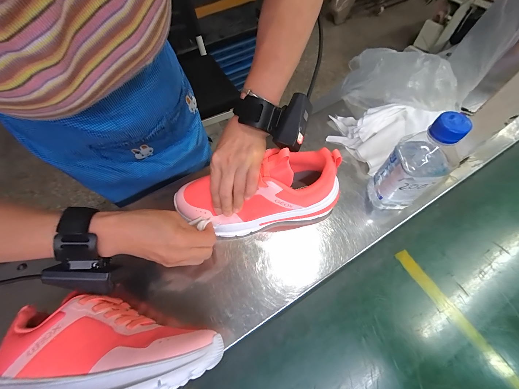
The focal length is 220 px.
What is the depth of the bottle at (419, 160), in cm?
29.8
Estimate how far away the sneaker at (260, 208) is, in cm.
31.6
